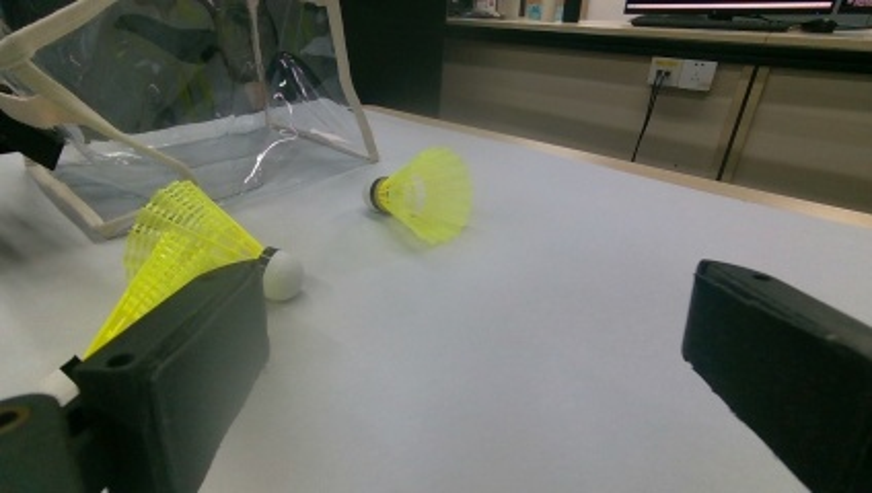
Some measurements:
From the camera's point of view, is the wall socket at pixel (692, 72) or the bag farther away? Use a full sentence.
Between the bag and the wall socket at pixel (692, 72), the one lying at greater depth is the wall socket.
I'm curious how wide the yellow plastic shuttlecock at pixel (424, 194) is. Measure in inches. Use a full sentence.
Side to side, the width of the yellow plastic shuttlecock at pixel (424, 194) is about 2.3 inches.
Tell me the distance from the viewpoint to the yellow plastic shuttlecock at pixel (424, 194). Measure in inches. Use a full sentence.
From the lens, the yellow plastic shuttlecock at pixel (424, 194) is about 13.1 inches away.
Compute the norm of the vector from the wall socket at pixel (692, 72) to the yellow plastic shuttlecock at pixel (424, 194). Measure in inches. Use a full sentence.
In the real scene, the wall socket at pixel (692, 72) and the yellow plastic shuttlecock at pixel (424, 194) are separated by 50.1 inches, point to point.
